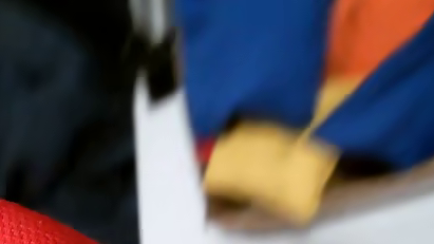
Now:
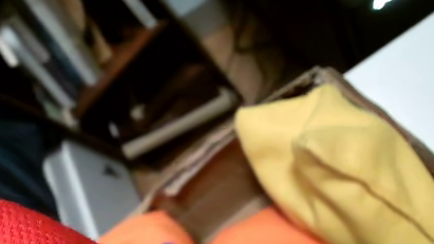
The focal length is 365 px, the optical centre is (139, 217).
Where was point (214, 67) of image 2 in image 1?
out of view
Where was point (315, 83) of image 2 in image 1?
out of view
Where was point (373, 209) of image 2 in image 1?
out of view
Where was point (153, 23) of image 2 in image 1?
out of view
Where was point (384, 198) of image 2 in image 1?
out of view
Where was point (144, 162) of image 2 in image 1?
hidden
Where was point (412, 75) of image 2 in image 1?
out of view
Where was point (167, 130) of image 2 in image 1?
out of view
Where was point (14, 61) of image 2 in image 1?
out of view
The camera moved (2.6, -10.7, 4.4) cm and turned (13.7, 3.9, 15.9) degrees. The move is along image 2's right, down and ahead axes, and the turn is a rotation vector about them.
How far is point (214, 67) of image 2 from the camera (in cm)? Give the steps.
Same point in image 1: out of view, so can't triangulate
Depth by eye ≈ 62.3 cm
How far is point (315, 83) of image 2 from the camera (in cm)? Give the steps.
Same point in image 1: out of view, so can't triangulate
Depth by eye ≈ 16.6 cm
